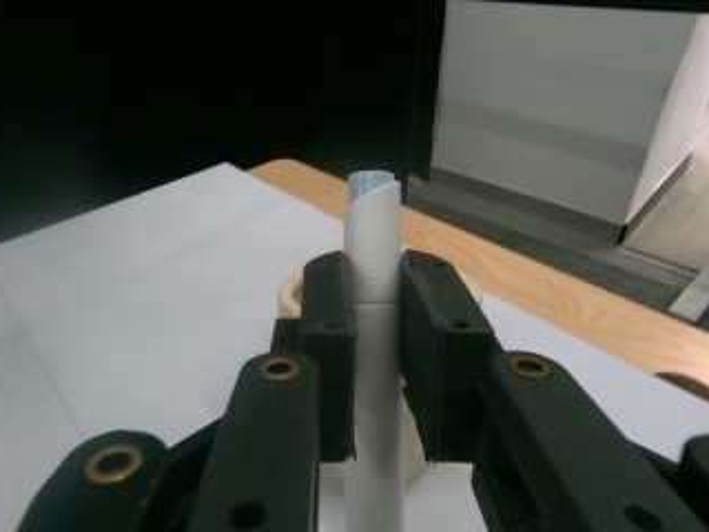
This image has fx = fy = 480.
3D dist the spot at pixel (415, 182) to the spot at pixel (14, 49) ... 4.9 ft
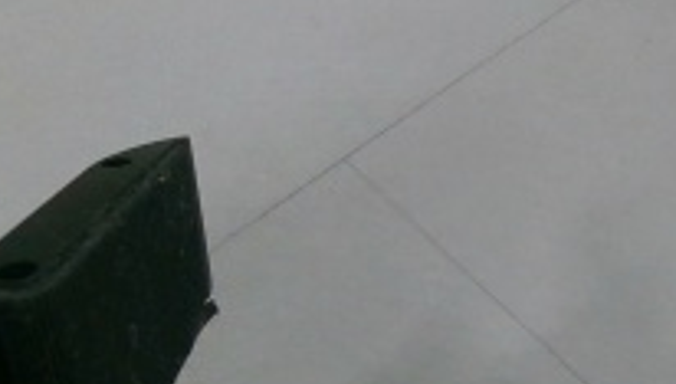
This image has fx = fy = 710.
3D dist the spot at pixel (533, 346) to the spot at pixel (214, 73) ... 0.3 ft
